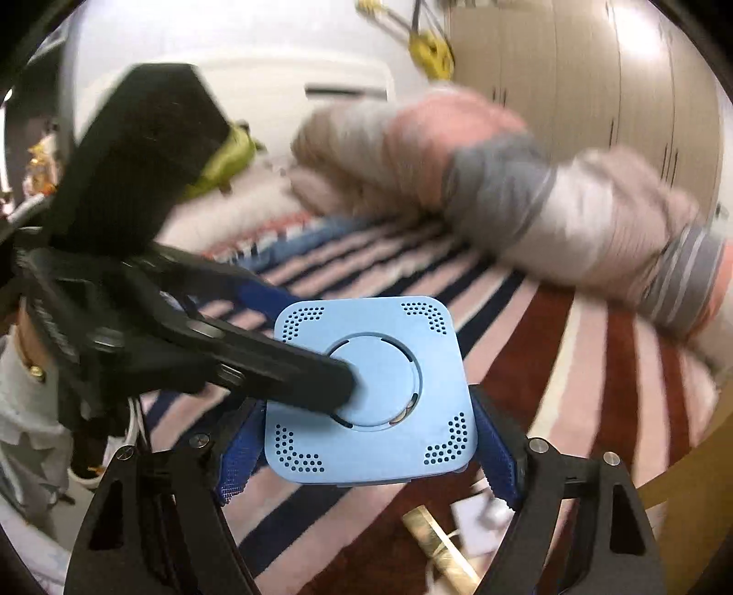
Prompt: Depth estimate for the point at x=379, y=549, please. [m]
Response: Approximately 0.160 meters

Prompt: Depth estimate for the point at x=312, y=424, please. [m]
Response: Approximately 0.095 meters

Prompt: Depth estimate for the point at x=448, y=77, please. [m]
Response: Approximately 1.437 meters

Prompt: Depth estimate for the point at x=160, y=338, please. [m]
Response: Approximately 0.055 meters

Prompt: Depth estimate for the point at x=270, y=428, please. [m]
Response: Approximately 0.094 meters

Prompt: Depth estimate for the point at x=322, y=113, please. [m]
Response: Approximately 0.581 meters

